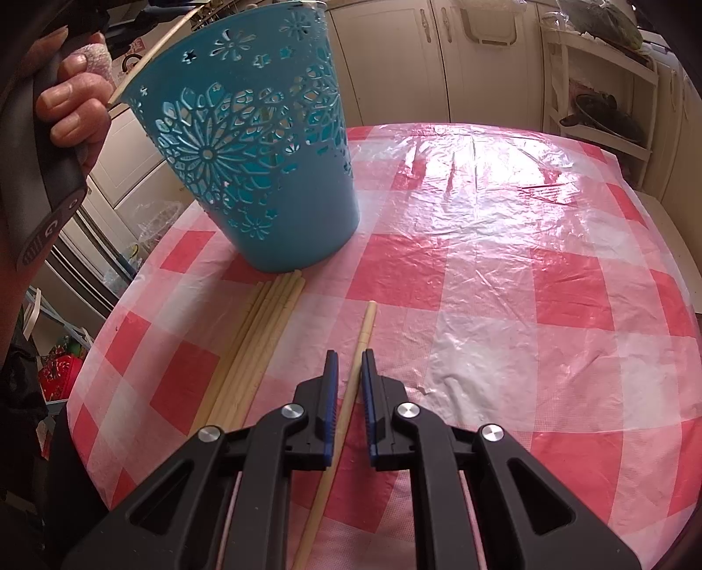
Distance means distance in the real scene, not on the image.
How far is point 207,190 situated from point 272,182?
0.127 ft

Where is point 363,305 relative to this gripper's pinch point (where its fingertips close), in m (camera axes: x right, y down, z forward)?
(0.006, -0.029, 0.025)

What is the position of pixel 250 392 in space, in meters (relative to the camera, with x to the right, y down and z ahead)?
(-0.055, 0.054, 0.134)

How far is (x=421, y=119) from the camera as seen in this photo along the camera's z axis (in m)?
0.881

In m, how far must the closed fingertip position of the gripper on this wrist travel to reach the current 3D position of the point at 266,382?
0.049

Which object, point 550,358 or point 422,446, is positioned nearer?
point 422,446

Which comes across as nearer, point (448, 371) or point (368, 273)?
point (448, 371)

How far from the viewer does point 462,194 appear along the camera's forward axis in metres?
0.193

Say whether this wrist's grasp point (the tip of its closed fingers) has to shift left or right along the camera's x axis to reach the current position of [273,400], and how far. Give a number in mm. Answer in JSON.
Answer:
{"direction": "left", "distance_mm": 42}

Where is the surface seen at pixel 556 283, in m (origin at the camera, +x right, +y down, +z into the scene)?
(0.122, -0.006, 0.127)

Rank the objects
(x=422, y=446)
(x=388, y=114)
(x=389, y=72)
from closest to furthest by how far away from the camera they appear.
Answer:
(x=422, y=446) → (x=389, y=72) → (x=388, y=114)

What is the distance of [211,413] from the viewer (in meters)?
0.130

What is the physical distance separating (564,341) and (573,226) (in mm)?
102

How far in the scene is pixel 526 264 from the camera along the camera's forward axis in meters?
0.141

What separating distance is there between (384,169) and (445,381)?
0.204m

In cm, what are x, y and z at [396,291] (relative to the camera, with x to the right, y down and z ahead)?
(2.6, -0.1, 15.4)

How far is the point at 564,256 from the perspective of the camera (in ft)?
0.444

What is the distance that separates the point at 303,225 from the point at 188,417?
5.47 inches

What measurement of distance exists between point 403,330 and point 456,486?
9.4 centimetres

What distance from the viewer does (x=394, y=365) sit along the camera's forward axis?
12.8cm

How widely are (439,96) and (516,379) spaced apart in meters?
1.048

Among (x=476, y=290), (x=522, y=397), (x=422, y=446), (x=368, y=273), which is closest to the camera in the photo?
(x=422, y=446)

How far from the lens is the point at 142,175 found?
81.9 centimetres

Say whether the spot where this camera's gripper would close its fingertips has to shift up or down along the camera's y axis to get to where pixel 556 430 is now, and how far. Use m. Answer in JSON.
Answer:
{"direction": "down", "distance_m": 0.025}

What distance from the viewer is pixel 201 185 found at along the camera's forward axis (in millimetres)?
125

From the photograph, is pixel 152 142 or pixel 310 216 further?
pixel 152 142

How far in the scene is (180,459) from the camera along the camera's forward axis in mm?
52
